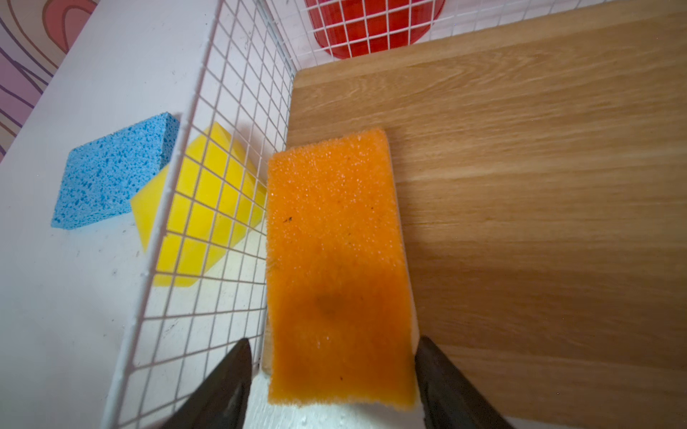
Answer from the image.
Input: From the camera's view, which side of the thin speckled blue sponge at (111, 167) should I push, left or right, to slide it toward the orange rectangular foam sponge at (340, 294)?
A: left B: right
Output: A
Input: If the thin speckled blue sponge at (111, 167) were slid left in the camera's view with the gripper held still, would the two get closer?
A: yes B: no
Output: B
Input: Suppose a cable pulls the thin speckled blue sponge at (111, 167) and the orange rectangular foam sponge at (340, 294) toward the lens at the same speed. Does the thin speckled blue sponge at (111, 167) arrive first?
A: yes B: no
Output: B
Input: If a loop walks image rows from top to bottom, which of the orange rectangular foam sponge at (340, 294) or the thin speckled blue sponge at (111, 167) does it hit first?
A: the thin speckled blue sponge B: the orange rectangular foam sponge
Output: A
